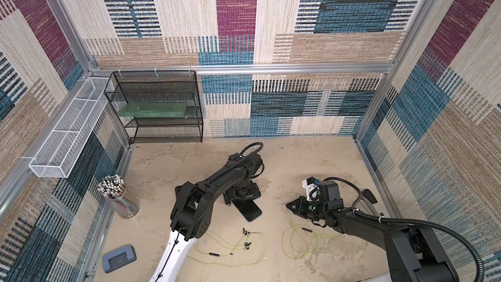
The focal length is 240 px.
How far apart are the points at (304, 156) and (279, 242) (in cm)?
45.8
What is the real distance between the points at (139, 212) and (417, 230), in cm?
90.0
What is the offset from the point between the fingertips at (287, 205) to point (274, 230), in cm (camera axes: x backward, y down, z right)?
0.7, 9.3, -5.3
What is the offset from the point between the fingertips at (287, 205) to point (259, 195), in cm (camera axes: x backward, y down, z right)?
-0.7, -3.7, -10.9
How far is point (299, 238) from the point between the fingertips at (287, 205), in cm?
12.7
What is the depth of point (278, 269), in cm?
83.6
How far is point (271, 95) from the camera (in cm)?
109.4
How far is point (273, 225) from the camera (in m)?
0.926
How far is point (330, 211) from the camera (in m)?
0.713
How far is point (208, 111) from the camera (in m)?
1.150
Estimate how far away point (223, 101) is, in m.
1.115
